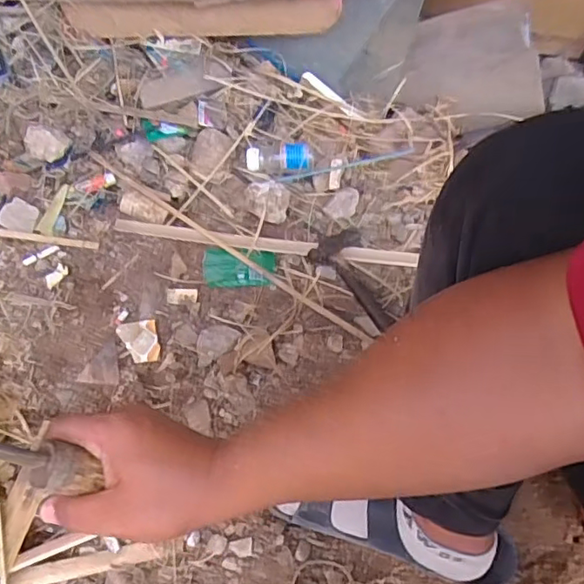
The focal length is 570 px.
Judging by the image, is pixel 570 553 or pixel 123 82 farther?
pixel 123 82

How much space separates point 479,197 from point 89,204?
25.33 inches

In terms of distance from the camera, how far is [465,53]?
0.83m

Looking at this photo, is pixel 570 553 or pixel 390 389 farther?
pixel 570 553

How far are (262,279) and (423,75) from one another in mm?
386

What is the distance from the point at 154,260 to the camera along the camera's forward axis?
0.78 m

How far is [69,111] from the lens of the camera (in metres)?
0.86

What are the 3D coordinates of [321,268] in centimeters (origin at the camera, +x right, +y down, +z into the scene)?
(3.9, -3.2, 78.2)

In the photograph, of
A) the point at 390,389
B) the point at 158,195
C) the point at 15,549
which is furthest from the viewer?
the point at 158,195

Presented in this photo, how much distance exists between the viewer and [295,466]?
33.2 centimetres

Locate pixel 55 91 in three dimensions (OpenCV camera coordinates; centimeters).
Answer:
(-36.8, -31.1, 87.5)

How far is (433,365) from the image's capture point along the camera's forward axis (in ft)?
0.97

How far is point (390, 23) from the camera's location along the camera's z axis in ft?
2.71

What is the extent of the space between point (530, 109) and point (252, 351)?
0.55 metres

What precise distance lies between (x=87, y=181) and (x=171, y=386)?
0.34 meters

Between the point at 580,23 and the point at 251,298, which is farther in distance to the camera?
the point at 580,23

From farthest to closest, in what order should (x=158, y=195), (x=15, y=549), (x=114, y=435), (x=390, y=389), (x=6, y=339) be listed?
(x=158, y=195) > (x=6, y=339) > (x=15, y=549) > (x=114, y=435) > (x=390, y=389)

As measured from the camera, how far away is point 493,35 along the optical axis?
0.82 m

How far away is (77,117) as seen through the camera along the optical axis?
85.9 centimetres

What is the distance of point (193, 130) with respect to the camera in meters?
0.86

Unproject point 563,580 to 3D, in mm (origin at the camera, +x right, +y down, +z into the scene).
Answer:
(292, 311, 629)

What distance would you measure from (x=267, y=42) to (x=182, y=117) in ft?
0.56

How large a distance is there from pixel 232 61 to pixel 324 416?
2.340ft
